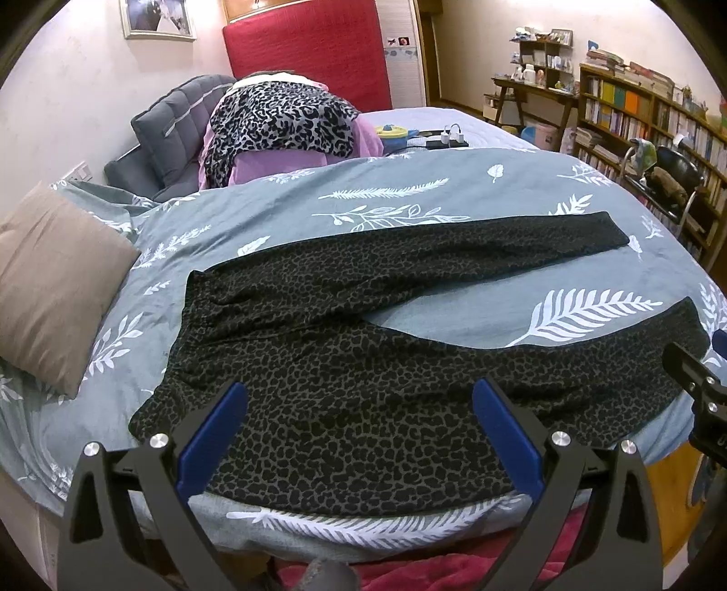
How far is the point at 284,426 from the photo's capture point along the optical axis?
249mm

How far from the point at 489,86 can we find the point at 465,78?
71.5cm

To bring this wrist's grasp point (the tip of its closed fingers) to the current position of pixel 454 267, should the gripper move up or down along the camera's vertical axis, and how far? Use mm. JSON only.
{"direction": "up", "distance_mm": 83}

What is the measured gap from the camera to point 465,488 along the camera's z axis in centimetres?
18.6

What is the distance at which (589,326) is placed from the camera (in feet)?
0.928

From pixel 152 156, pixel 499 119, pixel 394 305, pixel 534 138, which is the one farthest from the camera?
pixel 499 119

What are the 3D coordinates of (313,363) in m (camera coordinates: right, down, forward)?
(-0.053, 0.070, 0.307)

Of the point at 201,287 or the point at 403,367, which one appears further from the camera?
the point at 201,287

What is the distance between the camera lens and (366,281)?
367mm

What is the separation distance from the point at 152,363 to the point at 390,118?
221.0 cm

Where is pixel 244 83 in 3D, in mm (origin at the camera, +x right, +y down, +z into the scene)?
(-724, -1360, 1239)

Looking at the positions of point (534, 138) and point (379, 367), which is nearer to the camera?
point (379, 367)

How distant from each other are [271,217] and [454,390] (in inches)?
19.63

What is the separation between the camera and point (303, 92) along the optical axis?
0.960 m

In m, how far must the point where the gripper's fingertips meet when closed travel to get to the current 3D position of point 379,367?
0.176

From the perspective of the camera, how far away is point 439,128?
4.934 ft

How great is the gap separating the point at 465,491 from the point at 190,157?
1.629 metres

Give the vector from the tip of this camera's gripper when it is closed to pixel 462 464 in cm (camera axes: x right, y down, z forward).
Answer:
(9.0, 10.9, 7.4)

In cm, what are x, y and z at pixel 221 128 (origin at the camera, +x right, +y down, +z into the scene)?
(-67.3, -83.1, 103.8)

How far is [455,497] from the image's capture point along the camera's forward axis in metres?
0.181

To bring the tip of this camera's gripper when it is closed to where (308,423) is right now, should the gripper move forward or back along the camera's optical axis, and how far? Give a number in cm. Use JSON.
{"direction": "forward", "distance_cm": 12.0}

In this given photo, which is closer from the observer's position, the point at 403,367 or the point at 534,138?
the point at 403,367

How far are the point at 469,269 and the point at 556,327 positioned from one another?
0.150m

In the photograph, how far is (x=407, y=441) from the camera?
230 mm

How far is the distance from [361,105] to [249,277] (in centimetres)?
300.8

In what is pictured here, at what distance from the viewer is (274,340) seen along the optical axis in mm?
335

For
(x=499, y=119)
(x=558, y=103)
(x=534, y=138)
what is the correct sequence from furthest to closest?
(x=499, y=119) → (x=534, y=138) → (x=558, y=103)
